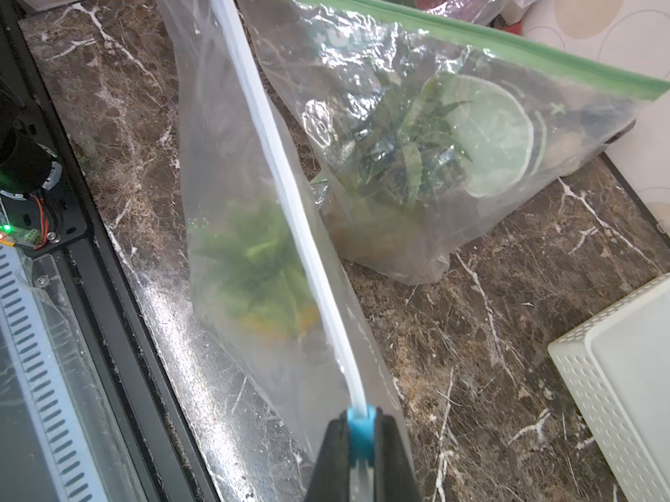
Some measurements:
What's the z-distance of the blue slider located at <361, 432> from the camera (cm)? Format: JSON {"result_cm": 8.4}
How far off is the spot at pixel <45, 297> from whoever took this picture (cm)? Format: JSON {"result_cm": 39.9}
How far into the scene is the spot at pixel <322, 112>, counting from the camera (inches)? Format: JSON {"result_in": 8.5}
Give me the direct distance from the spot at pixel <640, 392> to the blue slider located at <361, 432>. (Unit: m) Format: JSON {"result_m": 0.533}
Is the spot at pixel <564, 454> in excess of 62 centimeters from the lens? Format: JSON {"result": false}
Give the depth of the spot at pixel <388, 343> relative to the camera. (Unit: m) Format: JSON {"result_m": 0.407}
